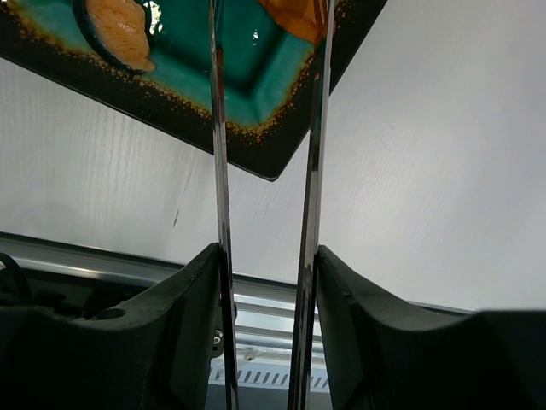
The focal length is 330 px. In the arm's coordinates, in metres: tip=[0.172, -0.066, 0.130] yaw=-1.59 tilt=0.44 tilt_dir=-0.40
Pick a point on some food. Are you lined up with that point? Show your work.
Food: pixel (119, 30)
Going straight down, the gripper lands at: (247, 173)
Offset right in the picture ~ -0.071 m
Offset up in the picture ~ 0.090 m
Picture right, in the arm's axes = (cos(yaw), sin(yaw)) = (cos(-1.59), sin(-1.59)) = (-0.019, -1.000)
Picture up, in the arm's axes = (-sin(yaw), cos(yaw)) = (1.000, -0.019)
Move = offset right * picture right + offset up * picture up = -0.071 * (-0.019, -1.000) + 0.090 * (1.000, -0.019) = (0.091, 0.069) m
New position = tip + move = (0.172, -0.066) + (0.091, 0.069) = (0.263, 0.003) m
Length of the move = sqrt(0.091**2 + 0.069**2) = 0.114 m
Lined up (within 0.02 m)? 0.114 >= 0.02, so no
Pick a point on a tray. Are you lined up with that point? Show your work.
Tray: pixel (247, 86)
Going straight down, the gripper lands at: (247, 173)
Offset right in the picture ~ 0.002 m
Offset up in the picture ~ 0.058 m
Picture right, in the arm's axes = (cos(yaw), sin(yaw)) = (cos(-1.59), sin(-1.59)) = (-0.019, -1.000)
Picture up, in the arm's axes = (-sin(yaw), cos(yaw)) = (1.000, -0.019)
Move = offset right * picture right + offset up * picture up = 0.002 * (-0.019, -1.000) + 0.058 * (1.000, -0.019) = (0.058, -0.003) m
New position = tip + move = (0.172, -0.066) + (0.058, -0.003) = (0.230, -0.069) m
Length of the move = sqrt(0.058**2 + (-0.003)**2) = 0.058 m
Lined up (within 0.02 m)? 0.058 >= 0.02, so no
